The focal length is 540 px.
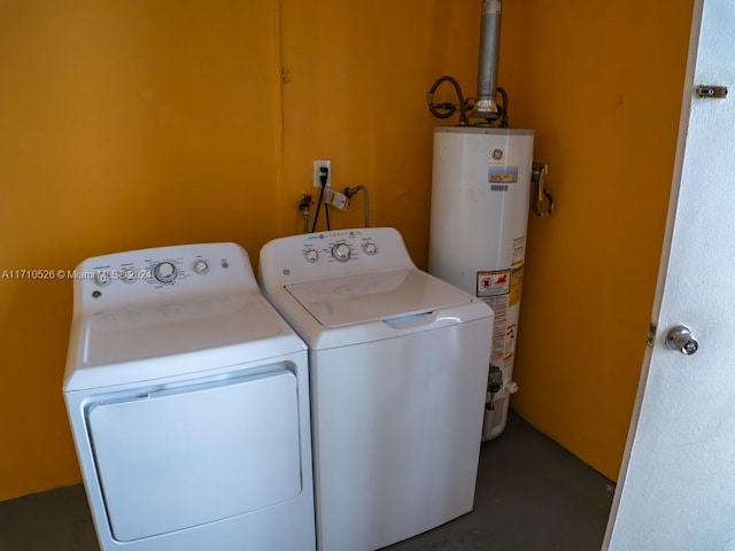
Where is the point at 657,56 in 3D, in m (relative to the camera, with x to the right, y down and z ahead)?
(0.89, -0.67, 1.65)

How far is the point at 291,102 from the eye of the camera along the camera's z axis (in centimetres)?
194

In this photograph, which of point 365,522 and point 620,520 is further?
point 365,522

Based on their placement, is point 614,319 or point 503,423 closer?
point 614,319

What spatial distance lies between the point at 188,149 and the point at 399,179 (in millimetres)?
824

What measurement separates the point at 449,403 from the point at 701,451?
66cm

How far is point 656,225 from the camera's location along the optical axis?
1.72 m

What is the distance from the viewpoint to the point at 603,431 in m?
2.01

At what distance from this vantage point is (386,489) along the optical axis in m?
1.65

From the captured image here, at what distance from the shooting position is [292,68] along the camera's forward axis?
6.25 ft

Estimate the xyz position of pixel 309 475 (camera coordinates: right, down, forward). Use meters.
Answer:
(-0.16, 0.57, 1.52)

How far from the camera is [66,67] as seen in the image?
5.35ft

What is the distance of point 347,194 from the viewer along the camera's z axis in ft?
6.85

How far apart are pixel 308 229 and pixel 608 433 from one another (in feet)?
4.45

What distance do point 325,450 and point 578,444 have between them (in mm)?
1159

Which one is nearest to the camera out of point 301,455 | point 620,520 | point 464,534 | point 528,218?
point 620,520

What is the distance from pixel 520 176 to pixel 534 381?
0.94 m

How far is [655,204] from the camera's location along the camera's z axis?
1716 mm

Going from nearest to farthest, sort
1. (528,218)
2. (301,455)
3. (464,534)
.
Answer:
1. (301,455)
2. (464,534)
3. (528,218)

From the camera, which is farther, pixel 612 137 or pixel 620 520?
pixel 612 137

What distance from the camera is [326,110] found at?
2.01m

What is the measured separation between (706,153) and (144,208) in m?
1.62

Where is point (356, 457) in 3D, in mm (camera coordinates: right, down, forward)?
(-32, 526, 1554)
